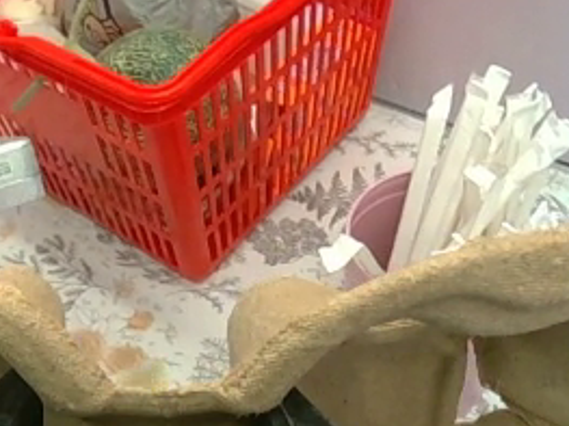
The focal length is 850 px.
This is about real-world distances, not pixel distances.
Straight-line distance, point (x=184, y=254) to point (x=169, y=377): 4 inches.
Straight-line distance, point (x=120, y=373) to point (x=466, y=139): 12 inches.
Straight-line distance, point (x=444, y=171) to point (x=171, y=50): 8 inches.
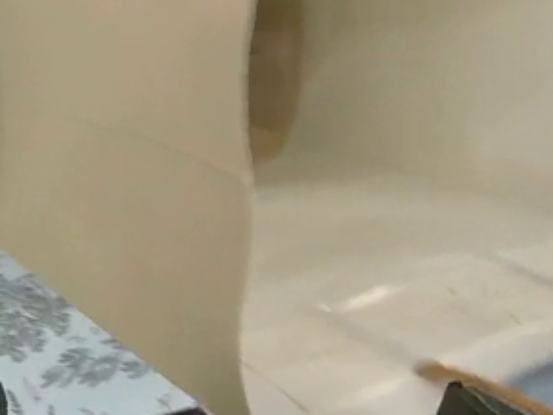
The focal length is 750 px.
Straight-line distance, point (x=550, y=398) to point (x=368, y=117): 20 inches.
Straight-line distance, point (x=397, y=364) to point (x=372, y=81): 7 inches.
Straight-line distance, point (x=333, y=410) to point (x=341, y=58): 9 inches.
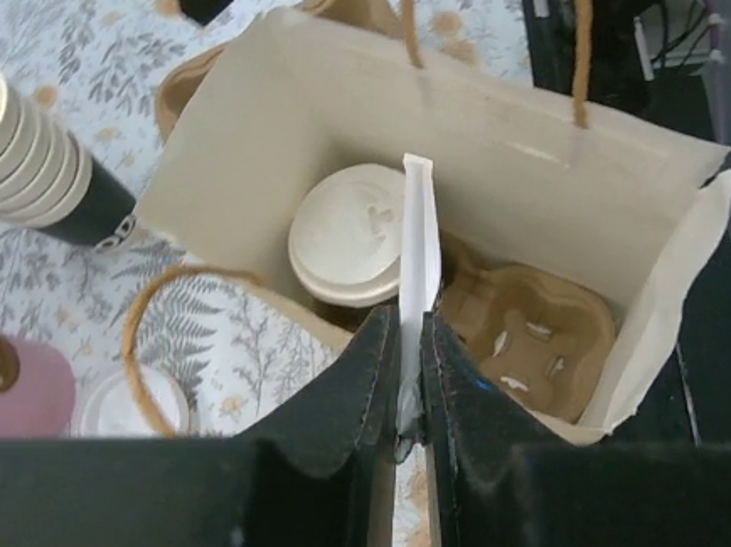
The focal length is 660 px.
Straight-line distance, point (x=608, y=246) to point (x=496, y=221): 3 inches.
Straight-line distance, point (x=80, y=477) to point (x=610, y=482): 1 inch.
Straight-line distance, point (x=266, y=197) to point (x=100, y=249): 11 inches.
